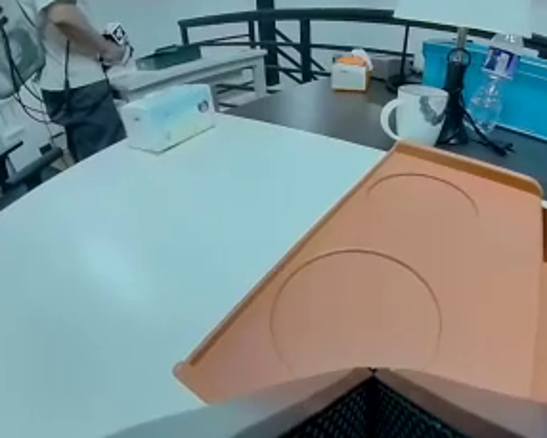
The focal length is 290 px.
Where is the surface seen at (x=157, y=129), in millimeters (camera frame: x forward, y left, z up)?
(477, 193, 146)

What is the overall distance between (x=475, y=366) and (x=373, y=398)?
6.1 cm

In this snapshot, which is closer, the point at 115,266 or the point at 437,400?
the point at 437,400

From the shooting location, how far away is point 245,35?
2.976 metres

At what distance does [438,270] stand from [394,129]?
0.364m

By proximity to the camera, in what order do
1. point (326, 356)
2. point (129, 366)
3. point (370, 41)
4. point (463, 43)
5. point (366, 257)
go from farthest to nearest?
point (370, 41) → point (463, 43) → point (129, 366) → point (366, 257) → point (326, 356)

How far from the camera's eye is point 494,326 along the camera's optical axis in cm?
11.1

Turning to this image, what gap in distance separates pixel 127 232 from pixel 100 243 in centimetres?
3.3

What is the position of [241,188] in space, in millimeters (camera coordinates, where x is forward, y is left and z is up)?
(371, 40, 38)

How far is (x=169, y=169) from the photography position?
0.444 meters

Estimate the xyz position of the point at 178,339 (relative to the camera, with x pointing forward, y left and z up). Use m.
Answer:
(0.214, 0.074, -0.089)

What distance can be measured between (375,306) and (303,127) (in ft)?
1.483

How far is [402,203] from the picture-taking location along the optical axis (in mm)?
170

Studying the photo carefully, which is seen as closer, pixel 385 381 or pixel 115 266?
pixel 385 381

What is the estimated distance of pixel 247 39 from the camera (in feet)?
9.948

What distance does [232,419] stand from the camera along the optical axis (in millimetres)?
74

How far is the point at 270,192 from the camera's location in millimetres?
355

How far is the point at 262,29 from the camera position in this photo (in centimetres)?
290.5

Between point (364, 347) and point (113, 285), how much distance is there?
0.244 m

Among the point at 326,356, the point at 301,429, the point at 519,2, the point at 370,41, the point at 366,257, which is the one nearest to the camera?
the point at 301,429

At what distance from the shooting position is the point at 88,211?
15.21 inches

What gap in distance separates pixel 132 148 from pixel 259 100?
325mm
